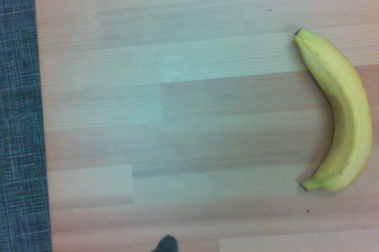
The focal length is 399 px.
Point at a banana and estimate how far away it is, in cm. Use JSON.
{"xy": [340, 116], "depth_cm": 41.1}
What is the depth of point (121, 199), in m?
0.439
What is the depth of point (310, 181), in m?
0.421
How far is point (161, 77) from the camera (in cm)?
44.3
